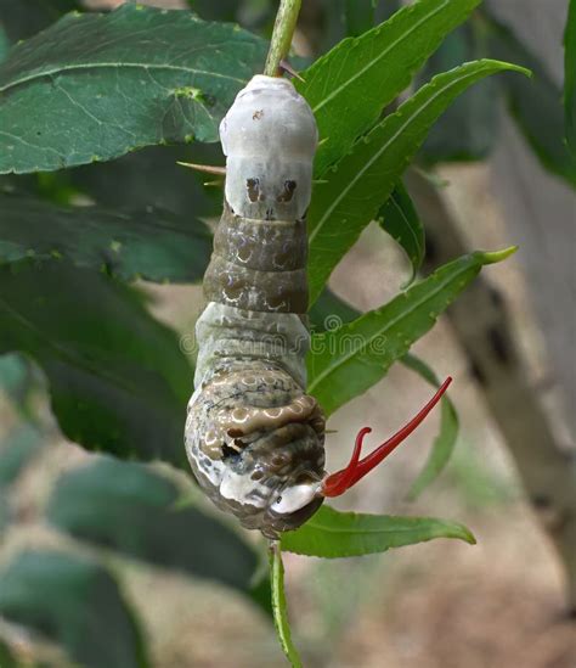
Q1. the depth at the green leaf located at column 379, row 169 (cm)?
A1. 17.7

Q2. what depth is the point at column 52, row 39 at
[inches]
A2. 7.5

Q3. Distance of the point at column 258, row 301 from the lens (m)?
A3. 0.173

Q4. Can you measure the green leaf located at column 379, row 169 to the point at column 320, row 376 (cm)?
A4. 2.4

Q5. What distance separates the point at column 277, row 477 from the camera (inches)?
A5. 6.4

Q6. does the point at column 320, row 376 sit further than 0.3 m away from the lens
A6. no

